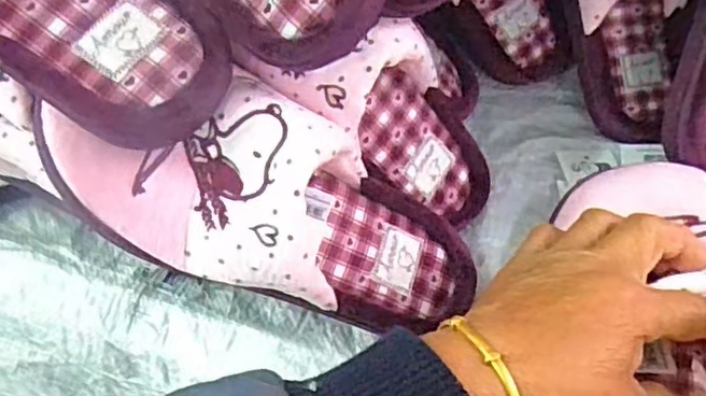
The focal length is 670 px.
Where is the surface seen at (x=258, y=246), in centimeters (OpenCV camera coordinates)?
(-4.3, 2.2, 30.7)

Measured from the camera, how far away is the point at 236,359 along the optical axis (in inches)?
14.69

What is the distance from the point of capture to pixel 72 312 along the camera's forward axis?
39.1 centimetres

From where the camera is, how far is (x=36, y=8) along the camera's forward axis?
0.940 ft

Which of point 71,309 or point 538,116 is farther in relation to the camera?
point 538,116

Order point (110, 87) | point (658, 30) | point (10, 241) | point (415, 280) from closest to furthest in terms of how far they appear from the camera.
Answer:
point (110, 87) < point (415, 280) < point (10, 241) < point (658, 30)

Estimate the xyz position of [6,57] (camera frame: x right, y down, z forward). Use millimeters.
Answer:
(-142, -58, 277)

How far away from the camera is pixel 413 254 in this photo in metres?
0.376

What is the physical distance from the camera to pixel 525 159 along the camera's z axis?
0.462m

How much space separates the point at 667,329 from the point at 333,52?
7.61 inches

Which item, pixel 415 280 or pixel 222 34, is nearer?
pixel 222 34

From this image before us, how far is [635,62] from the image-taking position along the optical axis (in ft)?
1.510

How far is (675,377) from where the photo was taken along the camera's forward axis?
0.337 metres

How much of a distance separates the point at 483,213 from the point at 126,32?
0.245 m

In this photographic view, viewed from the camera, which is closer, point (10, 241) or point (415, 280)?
point (415, 280)

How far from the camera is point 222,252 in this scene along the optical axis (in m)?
0.313

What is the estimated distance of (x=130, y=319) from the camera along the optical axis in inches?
15.28

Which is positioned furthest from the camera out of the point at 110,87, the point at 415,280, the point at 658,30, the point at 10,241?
the point at 658,30

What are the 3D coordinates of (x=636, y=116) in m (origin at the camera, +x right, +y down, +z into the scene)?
(0.192, -0.055, 0.456)

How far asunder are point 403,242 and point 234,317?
0.348 ft

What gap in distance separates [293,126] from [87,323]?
18.6cm

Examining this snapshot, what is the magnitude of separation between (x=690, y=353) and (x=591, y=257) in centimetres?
8.3
